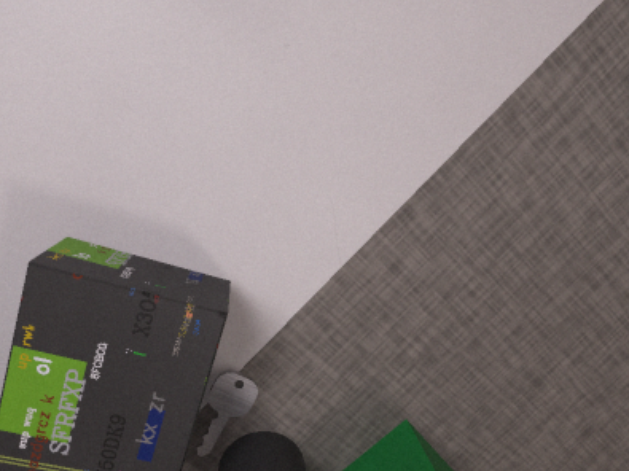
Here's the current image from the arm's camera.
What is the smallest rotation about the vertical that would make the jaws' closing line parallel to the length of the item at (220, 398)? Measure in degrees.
60

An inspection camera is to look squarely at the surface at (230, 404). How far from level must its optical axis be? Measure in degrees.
89

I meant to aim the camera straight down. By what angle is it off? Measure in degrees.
13

